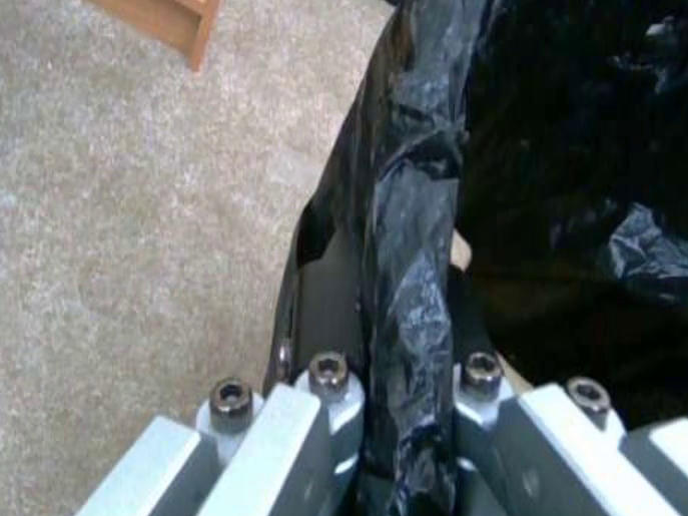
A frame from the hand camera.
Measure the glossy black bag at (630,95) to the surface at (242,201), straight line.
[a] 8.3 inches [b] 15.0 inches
b
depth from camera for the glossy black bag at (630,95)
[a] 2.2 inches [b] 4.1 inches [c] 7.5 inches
c
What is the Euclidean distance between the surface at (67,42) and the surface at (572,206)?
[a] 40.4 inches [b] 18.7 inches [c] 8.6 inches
b
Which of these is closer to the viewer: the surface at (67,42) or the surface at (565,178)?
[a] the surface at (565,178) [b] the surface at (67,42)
a
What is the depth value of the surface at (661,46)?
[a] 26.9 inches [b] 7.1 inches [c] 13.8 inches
b
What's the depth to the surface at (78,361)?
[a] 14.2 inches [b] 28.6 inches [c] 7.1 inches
a
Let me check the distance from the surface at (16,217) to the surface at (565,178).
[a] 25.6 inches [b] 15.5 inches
b
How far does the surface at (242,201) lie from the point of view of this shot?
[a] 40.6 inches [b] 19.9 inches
b
